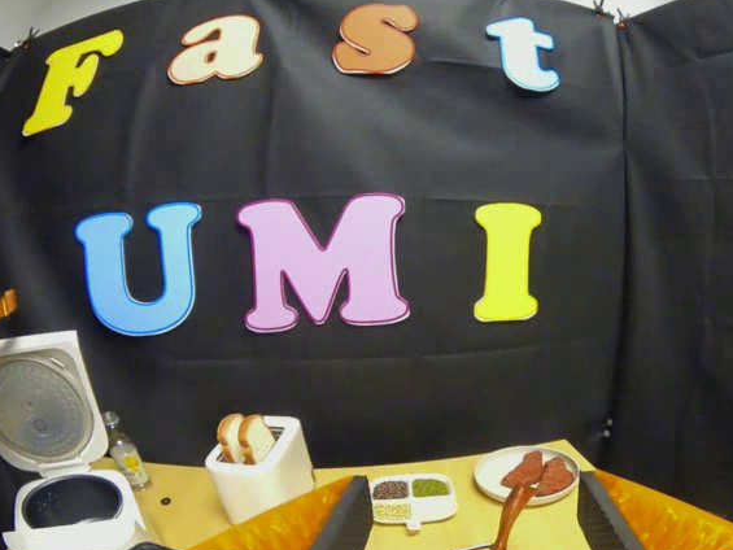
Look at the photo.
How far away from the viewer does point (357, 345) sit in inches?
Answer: In camera coordinates, point (357, 345) has a depth of 36.2 inches.
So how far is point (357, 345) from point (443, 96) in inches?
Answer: Point (357, 345) and point (443, 96) sit about 27.3 inches from each other.
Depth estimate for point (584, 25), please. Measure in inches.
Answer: From the viewpoint of this photo, point (584, 25) is 37.7 inches away.
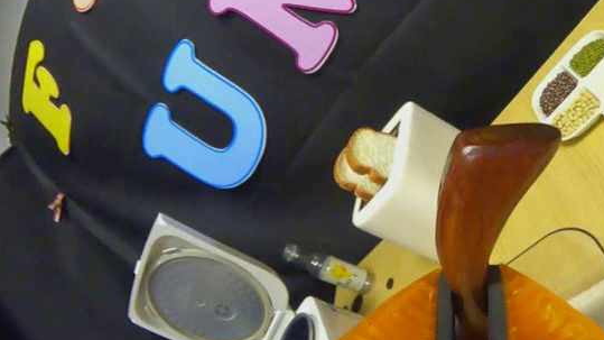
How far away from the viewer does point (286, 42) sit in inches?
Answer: In camera coordinates, point (286, 42) has a depth of 27.3 inches.
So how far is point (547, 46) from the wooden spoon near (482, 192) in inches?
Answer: Point (547, 46) and the wooden spoon near (482, 192) sit about 26.4 inches from each other.
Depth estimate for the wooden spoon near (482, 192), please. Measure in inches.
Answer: From the viewpoint of this photo, the wooden spoon near (482, 192) is 3.6 inches away.
